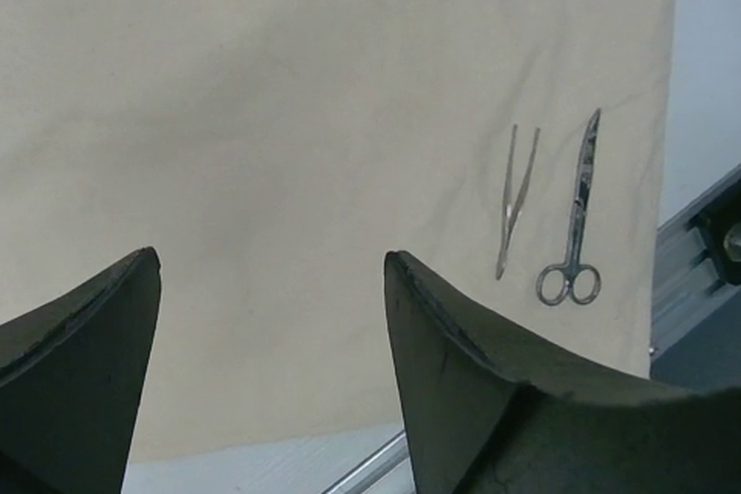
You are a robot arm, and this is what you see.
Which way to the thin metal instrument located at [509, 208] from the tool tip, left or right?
right
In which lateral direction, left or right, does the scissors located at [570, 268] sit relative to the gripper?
The answer is right.
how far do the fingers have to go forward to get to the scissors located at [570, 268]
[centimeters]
Approx. 14.3 cm.
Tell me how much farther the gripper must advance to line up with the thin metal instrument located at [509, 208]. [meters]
It's 0.162 m.
